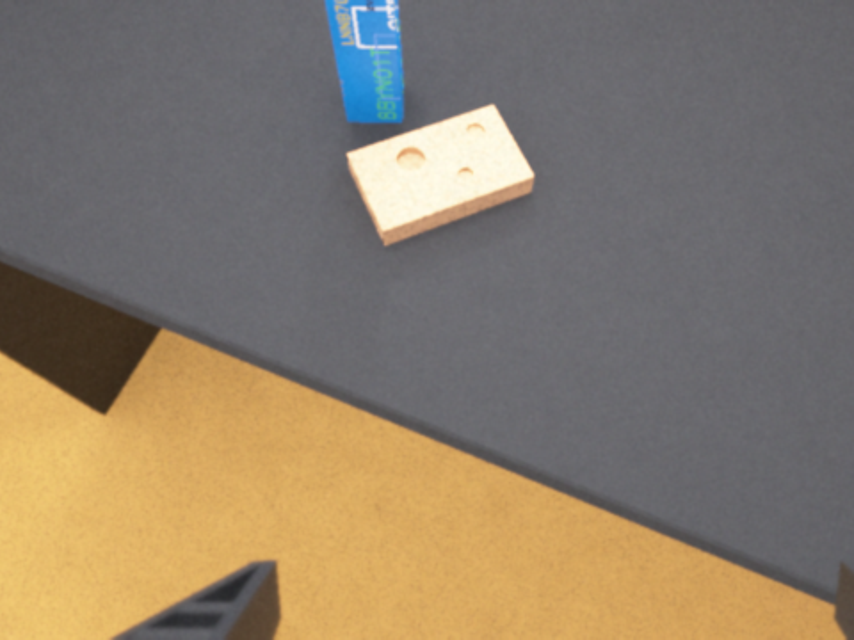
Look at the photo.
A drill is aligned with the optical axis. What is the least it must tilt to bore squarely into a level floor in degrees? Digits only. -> 23
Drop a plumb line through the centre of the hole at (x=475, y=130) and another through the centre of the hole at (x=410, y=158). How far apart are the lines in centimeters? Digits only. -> 4.7
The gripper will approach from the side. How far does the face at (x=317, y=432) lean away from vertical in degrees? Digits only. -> 90
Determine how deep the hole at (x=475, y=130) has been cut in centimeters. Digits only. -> 0.4
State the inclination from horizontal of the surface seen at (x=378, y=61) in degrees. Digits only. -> 90
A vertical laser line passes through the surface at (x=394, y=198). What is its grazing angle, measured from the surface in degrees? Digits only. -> 90
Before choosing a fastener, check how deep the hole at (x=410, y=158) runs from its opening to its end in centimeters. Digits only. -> 0.7
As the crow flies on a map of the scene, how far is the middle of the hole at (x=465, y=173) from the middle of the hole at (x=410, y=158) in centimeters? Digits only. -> 3.6
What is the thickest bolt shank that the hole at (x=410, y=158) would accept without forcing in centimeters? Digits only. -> 1.9
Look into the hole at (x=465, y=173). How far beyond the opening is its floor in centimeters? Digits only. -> 0.5
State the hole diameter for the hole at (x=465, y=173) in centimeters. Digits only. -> 1.0
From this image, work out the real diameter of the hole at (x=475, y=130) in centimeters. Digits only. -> 1.2
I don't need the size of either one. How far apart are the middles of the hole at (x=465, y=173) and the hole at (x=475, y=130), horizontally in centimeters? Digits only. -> 3.4
